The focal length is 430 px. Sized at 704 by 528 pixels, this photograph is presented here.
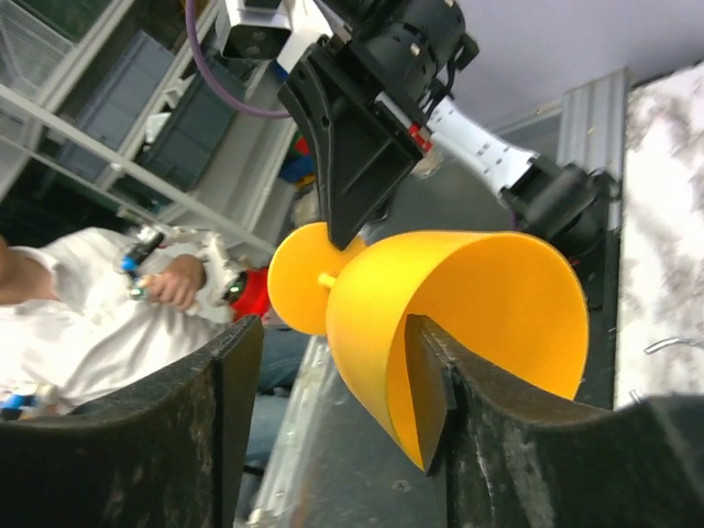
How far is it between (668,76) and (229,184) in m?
1.98

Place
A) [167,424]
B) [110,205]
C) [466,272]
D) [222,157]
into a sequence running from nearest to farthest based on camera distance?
[167,424]
[466,272]
[222,157]
[110,205]

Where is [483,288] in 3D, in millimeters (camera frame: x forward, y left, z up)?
(164, -49, -9)

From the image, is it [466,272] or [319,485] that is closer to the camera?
[466,272]

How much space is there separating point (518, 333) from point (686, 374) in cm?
36.6

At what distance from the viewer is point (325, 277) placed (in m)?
0.27

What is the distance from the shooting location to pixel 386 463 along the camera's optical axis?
62.5 centimetres

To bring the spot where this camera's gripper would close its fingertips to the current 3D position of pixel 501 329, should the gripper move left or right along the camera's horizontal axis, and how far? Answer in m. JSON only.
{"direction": "right", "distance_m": 0.065}

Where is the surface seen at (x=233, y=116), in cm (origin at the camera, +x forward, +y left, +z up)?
(197.8, 55.2, 68.7)

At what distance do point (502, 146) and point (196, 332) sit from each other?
88.7 cm

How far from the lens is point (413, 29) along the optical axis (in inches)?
11.89

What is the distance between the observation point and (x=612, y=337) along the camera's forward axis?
481mm

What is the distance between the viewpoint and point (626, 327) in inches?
18.66

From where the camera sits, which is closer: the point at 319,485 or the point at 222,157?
the point at 319,485

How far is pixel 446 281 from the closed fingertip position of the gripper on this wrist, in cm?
4.7

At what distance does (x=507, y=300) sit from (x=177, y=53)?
2236 mm

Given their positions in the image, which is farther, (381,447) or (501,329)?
(381,447)

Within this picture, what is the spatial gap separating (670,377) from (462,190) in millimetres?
447

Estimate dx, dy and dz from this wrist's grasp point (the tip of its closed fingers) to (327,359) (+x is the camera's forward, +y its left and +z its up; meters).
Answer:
(0.686, 0.045, -0.161)

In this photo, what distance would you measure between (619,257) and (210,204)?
6.404ft

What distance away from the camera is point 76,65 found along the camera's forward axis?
165.6 cm

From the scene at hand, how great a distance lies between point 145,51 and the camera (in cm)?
185.4

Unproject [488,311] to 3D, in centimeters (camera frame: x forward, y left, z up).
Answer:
(16.9, -5.3, -1.8)

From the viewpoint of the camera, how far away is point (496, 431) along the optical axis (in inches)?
2.46

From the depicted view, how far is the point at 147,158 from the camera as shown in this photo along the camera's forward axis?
5.660ft

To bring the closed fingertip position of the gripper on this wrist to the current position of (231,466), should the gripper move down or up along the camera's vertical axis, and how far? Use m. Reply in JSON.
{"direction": "down", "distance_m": 0.031}

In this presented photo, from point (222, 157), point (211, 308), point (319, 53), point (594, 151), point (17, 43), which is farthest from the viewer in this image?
point (222, 157)
